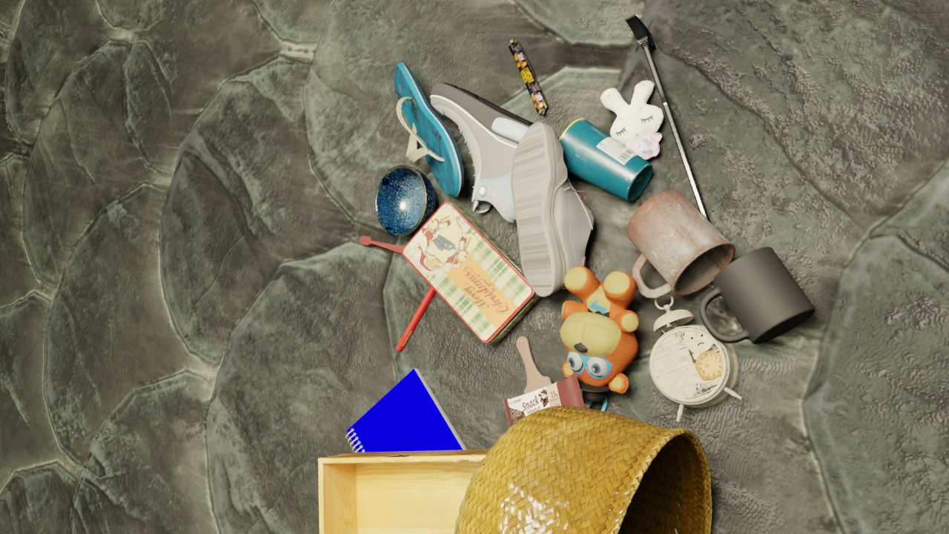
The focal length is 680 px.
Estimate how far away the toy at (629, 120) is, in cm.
94.7
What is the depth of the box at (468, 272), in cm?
101.5
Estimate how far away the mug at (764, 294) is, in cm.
80.1
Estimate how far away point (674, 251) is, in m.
0.810
